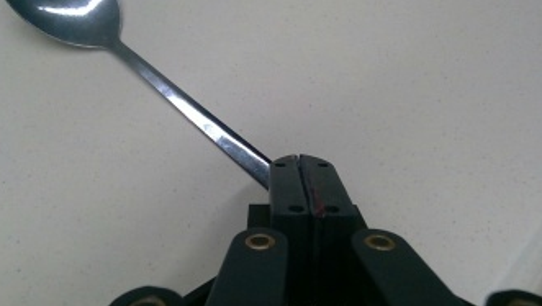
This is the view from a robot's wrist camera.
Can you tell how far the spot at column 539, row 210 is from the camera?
Roughly 11.7cm
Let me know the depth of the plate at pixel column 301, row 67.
No plate in this image
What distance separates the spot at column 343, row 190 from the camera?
Roughly 8.5cm
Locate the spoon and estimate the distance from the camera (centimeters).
column 162, row 87, 13.2cm
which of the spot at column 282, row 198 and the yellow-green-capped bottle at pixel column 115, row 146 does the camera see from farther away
Not in the image
